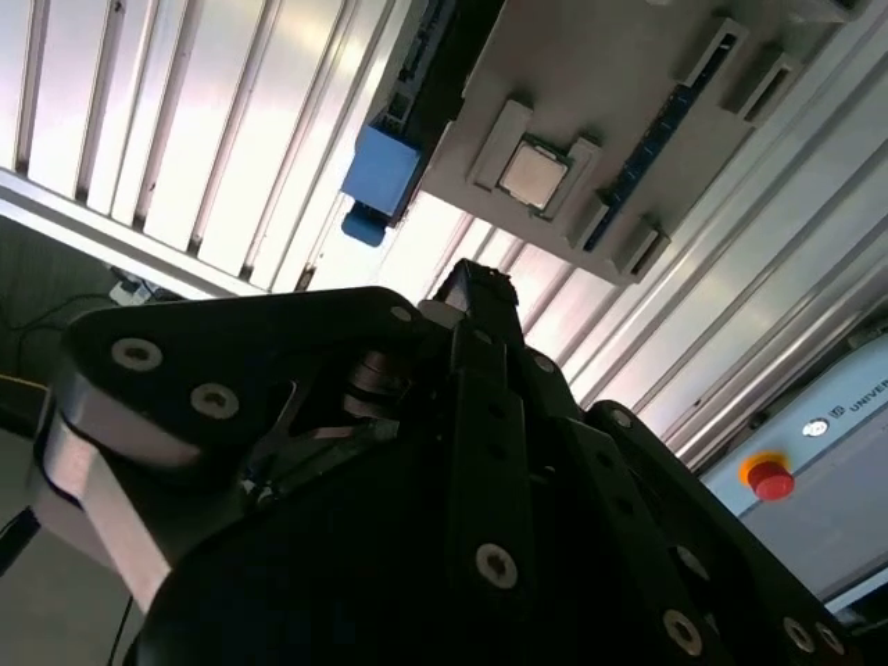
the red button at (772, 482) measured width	3 cm
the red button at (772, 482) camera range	40 cm
